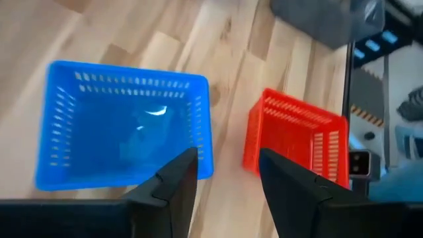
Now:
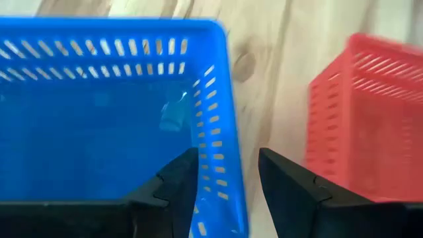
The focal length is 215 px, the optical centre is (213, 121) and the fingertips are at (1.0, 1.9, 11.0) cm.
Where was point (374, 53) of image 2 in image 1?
[276, 98]
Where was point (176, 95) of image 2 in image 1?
[176, 108]
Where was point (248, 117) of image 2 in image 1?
[215, 126]
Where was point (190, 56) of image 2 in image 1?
[186, 90]
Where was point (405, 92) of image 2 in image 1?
[294, 119]
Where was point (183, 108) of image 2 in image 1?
[179, 116]
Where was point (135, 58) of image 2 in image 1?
[154, 87]
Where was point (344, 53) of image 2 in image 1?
[261, 97]
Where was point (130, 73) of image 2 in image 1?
[149, 94]
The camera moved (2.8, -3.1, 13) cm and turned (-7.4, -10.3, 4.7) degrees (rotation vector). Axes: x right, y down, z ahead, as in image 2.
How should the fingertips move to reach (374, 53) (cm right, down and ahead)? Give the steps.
In image 1: (276, 98)
Lens distortion: small
Corrected for the turn = (276, 98) rotated by (7.4, 10.3, -4.7) degrees = (319, 59)
Disparity in x = 319 - 374 = -55 px
Pixels from centre = 319 - 213 = 106 px
Depth = (focal length · move right - pixels from centre · move ahead) / disparity = (215 · 2.8 - 106 · 13) / (-55) = (602 - 1378) / (-55) = -776 / (-55) = 14.1 cm
Right of the camera ≈ 10.8 cm
Down from the camera ≈ -4.5 cm
Offset = (right, down, depth) - fingertips = (10.8, -4.5, 14.1) - (1.0, 1.9, 11.0) = (9.8, -6.4, 3.1) cm
Between the fingers? no
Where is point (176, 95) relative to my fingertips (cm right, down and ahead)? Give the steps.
In image 1: (176, 108)
Lens distortion: small
Corrected for the turn = (176, 108) rotated by (7.4, 10.3, -4.7) degrees = (213, 82)
Disparity in x = 213 - 176 = 37 px
Pixels from centre = 213 - 213 = 0 px
Depth = (focal length · move right - pixels from centre · move ahead) / disparity = (215 · 2.8 - 0 · 13) / 37 = (602 - 0) / 37 = 602 / 37 = 16.3 cm
Right of the camera = (x - centre x) · depth / focal length = (176 - 213) · 16.3 / 215 = -2.8 cm
Down from the camera = (y - centre y) · depth / focal length = (95 - 121) · 16.3 / 215 = -2.0 cm
Offset = (right, down, depth) - fingertips = (-2.8, -2.0, 16.3) - (1.0, 1.9, 11.0) = (-3.8, -3.9, 5.3) cm
Between the fingers? no
